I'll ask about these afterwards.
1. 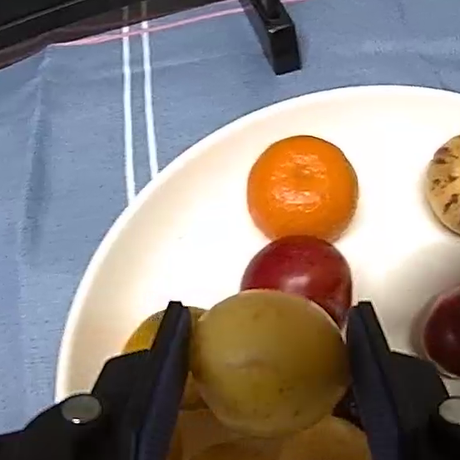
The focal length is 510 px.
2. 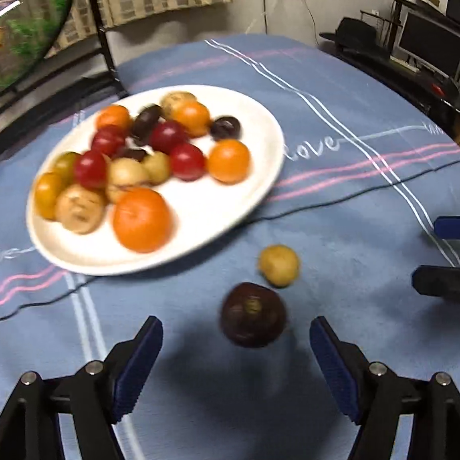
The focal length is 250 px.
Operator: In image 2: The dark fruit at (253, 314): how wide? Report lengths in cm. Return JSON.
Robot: {"value_cm": 4.0}
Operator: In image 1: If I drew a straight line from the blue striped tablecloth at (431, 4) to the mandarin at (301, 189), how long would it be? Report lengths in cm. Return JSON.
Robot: {"value_cm": 18.4}
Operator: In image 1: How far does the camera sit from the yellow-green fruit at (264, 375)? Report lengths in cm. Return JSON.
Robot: {"value_cm": 9.7}
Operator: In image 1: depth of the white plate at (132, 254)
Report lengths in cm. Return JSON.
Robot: {"value_cm": 20.0}
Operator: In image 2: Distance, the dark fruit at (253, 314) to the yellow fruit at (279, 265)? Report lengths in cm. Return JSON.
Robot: {"value_cm": 3.6}
